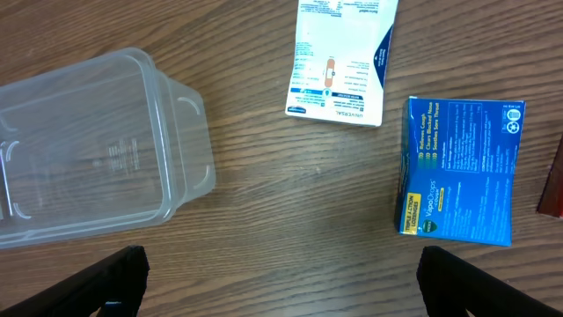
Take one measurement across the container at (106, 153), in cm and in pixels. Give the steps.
Real size ≈ 13.6 cm
Edge pixels: (84, 61), (111, 232)
Size in pixels = sqrt((111 - 84)^2 + (232 - 61)^2) = 173 px
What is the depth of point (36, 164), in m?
0.360
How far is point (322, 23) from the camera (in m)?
0.236
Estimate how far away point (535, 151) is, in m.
0.235
